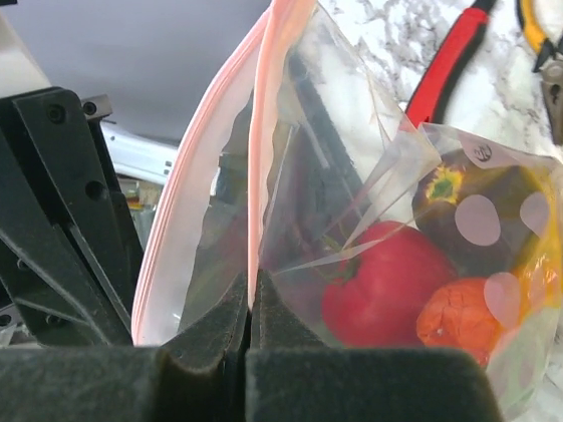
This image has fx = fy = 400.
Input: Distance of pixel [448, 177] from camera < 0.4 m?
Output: Yep.
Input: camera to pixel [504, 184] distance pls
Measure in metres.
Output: 0.269 m.
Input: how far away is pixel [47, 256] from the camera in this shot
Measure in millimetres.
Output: Its depth is about 137 mm.
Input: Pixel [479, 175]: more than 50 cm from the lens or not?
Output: Nope.
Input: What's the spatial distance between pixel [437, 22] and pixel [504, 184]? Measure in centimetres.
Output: 24.3 cm
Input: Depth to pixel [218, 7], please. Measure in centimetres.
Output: Around 58.7 cm.
